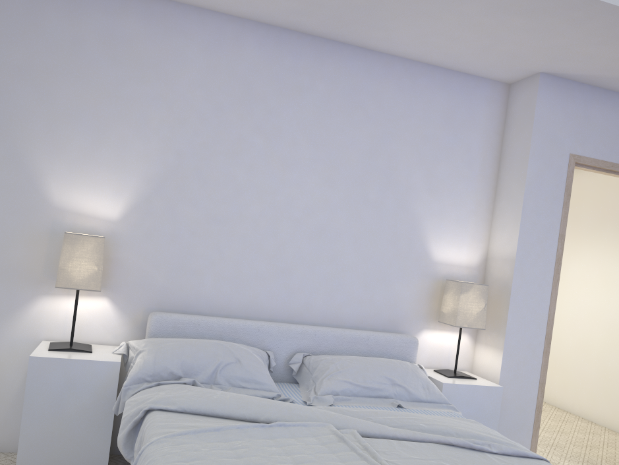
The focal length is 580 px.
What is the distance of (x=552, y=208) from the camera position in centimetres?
361

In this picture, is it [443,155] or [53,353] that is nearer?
[53,353]

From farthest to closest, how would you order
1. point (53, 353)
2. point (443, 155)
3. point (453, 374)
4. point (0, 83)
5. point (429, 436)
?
point (443, 155) → point (453, 374) → point (0, 83) → point (53, 353) → point (429, 436)

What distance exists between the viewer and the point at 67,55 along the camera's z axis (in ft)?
10.2

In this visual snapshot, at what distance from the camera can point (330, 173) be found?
11.5ft

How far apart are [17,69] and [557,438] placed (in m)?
4.60

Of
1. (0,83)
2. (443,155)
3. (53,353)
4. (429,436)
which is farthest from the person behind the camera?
(443,155)

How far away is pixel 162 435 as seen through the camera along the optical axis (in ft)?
6.60

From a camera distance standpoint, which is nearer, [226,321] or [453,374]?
[226,321]

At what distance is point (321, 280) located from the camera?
3.50 m

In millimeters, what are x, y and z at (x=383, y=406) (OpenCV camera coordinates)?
(382, 892, 2946)

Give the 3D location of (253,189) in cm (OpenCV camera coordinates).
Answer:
(-32, -25, 338)

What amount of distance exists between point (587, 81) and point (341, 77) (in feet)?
5.00

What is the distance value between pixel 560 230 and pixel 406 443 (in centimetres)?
199

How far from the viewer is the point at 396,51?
3.56 metres

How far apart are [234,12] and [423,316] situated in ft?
6.96

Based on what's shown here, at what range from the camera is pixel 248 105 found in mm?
3373

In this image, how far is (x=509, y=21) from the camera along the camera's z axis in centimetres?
295

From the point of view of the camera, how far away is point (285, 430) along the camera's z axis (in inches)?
84.3

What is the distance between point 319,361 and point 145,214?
1.24 meters

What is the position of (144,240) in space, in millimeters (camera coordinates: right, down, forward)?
(-905, 44, 3208)

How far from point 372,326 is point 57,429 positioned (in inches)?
72.4

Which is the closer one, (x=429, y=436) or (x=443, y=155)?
(x=429, y=436)
